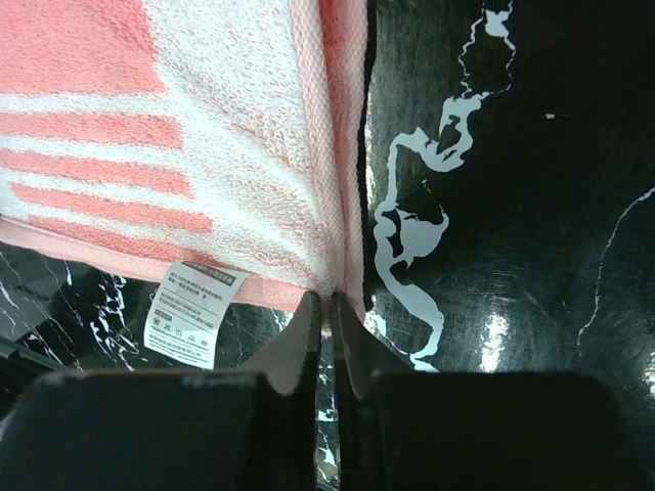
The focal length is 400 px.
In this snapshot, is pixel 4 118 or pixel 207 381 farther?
pixel 4 118

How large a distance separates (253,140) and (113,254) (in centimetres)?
11.5

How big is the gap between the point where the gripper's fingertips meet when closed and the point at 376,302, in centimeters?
1.8

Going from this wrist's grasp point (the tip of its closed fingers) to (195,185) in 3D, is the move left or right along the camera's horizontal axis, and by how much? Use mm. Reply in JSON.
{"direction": "left", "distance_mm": 47}

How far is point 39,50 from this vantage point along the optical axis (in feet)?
0.46

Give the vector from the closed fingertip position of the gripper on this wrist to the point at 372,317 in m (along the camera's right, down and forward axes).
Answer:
(0.017, 0.007, 0.005)

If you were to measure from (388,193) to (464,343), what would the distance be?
0.201ft

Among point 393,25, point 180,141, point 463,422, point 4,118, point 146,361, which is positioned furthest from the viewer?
point 146,361

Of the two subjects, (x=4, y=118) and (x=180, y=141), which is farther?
(x=4, y=118)

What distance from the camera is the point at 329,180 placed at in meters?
0.12

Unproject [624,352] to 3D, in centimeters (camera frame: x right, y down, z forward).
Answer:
(8.6, 3.0, 11.7)

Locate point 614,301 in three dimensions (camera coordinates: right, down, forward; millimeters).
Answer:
(78, 14, 110)

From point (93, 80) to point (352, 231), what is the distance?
0.10 metres

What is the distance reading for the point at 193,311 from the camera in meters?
0.16

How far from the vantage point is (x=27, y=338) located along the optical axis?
36.2 cm

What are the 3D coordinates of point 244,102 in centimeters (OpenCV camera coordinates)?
(-2.6, -4.3, 11.8)

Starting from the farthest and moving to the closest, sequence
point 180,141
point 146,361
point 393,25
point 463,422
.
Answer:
1. point 146,361
2. point 180,141
3. point 393,25
4. point 463,422

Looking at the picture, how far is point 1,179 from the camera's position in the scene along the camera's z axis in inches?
7.98

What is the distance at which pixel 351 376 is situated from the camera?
75 mm

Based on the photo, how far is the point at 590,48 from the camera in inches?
3.27

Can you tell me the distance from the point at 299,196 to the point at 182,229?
0.06m

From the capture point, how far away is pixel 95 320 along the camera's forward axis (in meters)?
0.27

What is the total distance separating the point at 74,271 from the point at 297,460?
0.23 meters

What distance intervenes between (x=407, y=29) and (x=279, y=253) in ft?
0.27

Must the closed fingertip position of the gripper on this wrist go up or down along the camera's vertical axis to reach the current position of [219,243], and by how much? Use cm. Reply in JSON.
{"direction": "up", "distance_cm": 2.2}

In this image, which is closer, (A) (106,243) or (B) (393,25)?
(B) (393,25)

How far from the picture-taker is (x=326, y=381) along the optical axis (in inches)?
7.49
